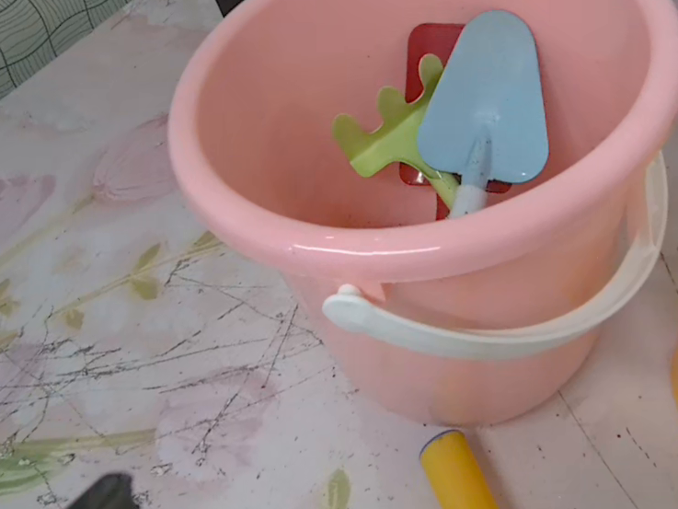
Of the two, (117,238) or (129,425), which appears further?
(117,238)

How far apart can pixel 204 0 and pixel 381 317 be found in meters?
0.642

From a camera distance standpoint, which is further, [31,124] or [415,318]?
[31,124]

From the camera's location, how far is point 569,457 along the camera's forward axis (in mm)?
320

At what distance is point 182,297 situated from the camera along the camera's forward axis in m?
0.459

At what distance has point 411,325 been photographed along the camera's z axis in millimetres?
201

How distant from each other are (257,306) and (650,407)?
0.816 feet

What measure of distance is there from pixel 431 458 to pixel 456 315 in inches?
4.80

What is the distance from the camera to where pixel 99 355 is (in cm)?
44.9

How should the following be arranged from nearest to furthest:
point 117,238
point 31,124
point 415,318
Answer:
point 415,318
point 117,238
point 31,124

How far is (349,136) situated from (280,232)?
0.168 meters

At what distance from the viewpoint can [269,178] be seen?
0.317 metres

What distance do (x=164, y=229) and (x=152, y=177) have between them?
2.68 inches

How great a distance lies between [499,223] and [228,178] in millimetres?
124

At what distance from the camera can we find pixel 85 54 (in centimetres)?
72.1

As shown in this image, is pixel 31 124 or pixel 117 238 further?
pixel 31 124

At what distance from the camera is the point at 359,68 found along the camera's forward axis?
357mm

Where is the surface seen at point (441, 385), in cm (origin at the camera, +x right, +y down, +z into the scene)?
(5.0, 5.5, 29.8)

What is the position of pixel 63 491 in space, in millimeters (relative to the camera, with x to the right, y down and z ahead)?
(-149, 118, 396)

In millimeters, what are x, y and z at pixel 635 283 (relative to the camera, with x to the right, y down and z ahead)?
(120, 10, 240)

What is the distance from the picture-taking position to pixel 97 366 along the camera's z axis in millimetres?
444

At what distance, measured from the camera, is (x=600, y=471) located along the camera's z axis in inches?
12.33

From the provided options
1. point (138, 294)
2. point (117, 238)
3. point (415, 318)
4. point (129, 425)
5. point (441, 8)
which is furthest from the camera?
point (117, 238)
